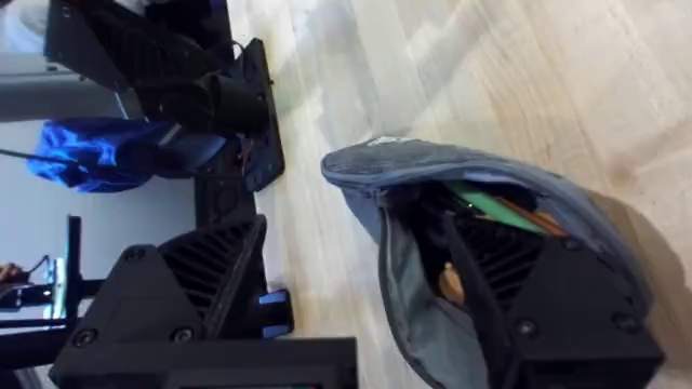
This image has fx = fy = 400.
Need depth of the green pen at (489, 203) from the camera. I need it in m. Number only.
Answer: 0.231
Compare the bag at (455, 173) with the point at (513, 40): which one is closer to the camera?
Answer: bag at (455, 173)
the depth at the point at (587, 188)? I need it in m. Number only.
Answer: 0.235
